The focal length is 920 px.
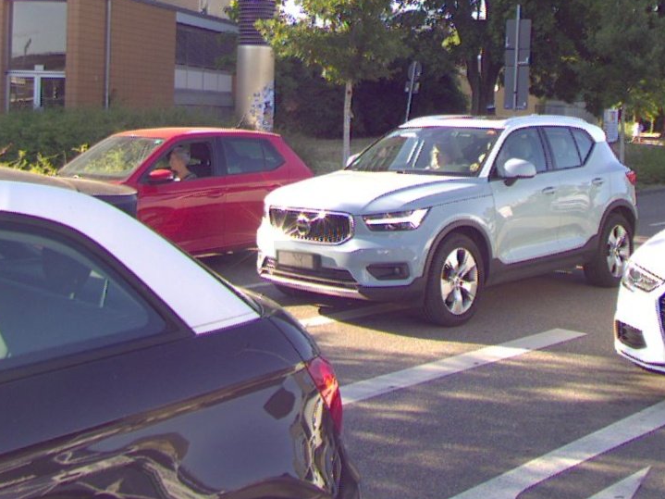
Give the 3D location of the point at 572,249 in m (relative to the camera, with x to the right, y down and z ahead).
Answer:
(2.15, -0.02, 8.56)

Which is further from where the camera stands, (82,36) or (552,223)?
(82,36)

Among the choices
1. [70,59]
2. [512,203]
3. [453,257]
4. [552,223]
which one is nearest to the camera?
[453,257]

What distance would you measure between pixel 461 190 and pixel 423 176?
1.09ft

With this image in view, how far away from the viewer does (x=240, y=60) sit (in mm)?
22056

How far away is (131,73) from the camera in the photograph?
2930 cm

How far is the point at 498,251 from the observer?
757cm

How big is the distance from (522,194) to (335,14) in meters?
7.72

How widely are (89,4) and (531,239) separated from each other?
70.9 feet

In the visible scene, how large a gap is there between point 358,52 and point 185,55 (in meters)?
18.8

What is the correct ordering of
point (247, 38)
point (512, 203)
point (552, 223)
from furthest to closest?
point (247, 38)
point (552, 223)
point (512, 203)

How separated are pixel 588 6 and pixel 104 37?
16683 millimetres

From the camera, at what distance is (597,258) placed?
9.06 meters

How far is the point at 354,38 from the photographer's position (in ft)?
50.8

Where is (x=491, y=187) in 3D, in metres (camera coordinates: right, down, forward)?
(1.29, -0.49, 7.60)

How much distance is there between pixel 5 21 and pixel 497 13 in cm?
1700

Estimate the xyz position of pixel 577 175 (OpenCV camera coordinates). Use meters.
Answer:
(2.25, -0.67, 8.64)

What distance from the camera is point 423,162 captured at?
7907 millimetres

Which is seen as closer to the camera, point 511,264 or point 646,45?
point 511,264

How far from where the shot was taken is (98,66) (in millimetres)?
27369

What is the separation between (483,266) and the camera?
24.5 feet

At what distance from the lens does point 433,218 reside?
705 cm

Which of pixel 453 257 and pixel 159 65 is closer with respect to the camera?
pixel 453 257
